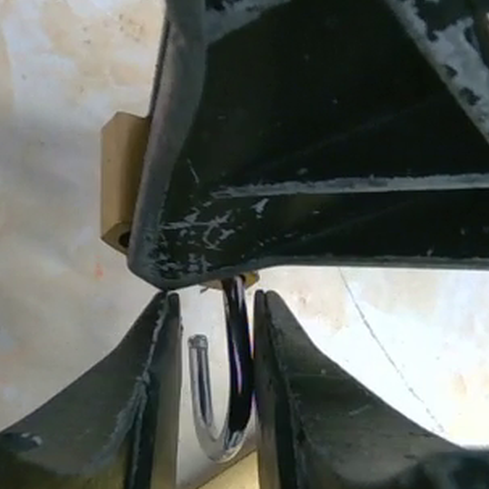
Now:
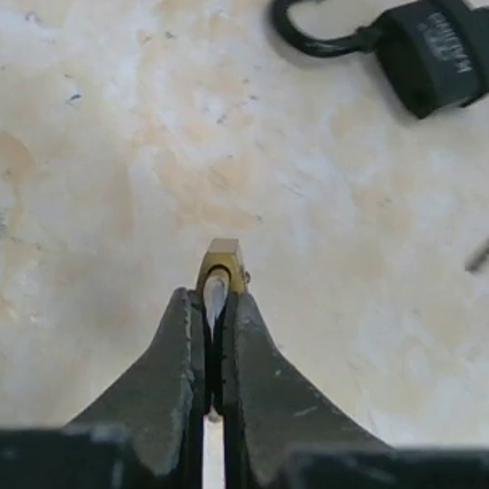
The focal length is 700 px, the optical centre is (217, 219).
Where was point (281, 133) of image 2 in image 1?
out of view
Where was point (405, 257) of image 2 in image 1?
hidden
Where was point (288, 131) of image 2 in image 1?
out of view
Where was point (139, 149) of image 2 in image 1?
out of view
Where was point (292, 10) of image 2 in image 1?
out of view
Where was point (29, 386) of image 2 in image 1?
out of view
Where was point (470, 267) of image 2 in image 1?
out of view
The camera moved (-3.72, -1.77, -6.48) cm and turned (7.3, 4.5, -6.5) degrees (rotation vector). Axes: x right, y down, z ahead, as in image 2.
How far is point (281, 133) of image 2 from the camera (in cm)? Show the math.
Same point in image 1: out of view, so can't triangulate
Estimated depth ≈ 29.6 cm
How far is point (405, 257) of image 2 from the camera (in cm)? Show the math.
Same point in image 1: hidden, so can't triangulate
Estimated depth ≈ 30.5 cm
